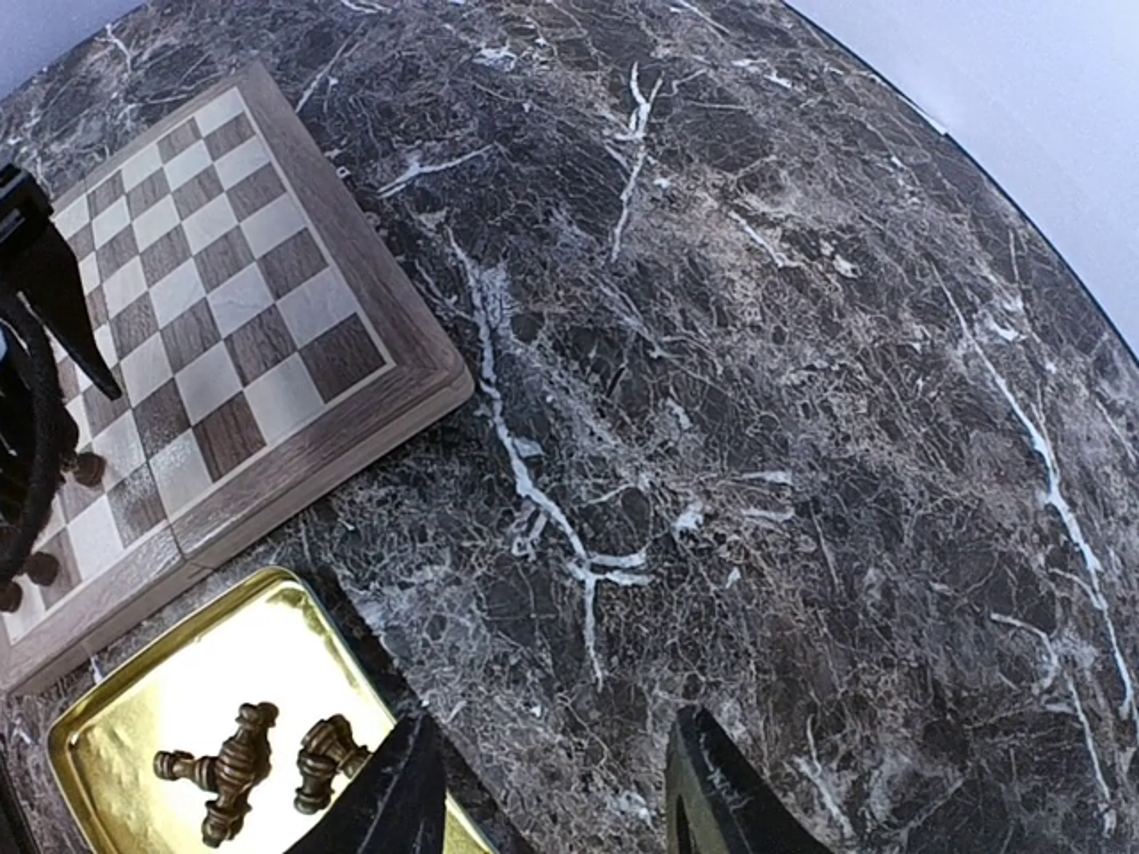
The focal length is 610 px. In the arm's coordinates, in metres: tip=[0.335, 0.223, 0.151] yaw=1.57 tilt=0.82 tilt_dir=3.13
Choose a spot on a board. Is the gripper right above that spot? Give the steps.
Board: at (274, 354)
Spot straight below the gripper: (553, 693)
Error right in the image ≈ -0.120 m
Error up in the image ≈ 0.133 m
Image right, in the arm's axes = (cos(yaw), sin(yaw)) = (cos(1.57), sin(1.57)) = (0.001, 1.000)
Image up, in the arm's axes = (-sin(yaw), cos(yaw)) = (-1.000, 0.001)
Move = error right × image right + error up × image up = -0.120 × (0.001, 1.000) + 0.133 × (-1.000, 0.001) = (-0.133, -0.120) m
New position = tip + move = (0.335, 0.223) + (-0.133, -0.120) = (0.202, 0.103) m
Distance to move = √((-0.133)² + (-0.120)²) = 0.179 m
Lined up (within 0.02 m)? 0.179 ≥ 0.02, so no
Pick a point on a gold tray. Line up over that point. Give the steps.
Gold tray: at (262, 644)
Spot straight below the gripper: (553, 693)
Error right in the image ≈ -0.123 m
Error up in the image ≈ 0.013 m
Image right, in the arm's axes = (cos(yaw), sin(yaw)) = (cos(1.57), sin(1.57)) = (0.001, 1.000)
Image up, in the arm's axes = (-sin(yaw), cos(yaw)) = (-1.000, 0.001)
Move = error right × image right + error up × image up = -0.123 × (0.001, 1.000) + 0.013 × (-1.000, 0.001) = (-0.013, -0.123) m
New position = tip + move = (0.335, 0.223) + (-0.013, -0.123) = (0.322, 0.100) m
Distance to move = √((-0.013)² + (-0.123)²) = 0.124 m
Lined up to begin with (within 0.02 m)? 0.124 ≥ 0.02, so no
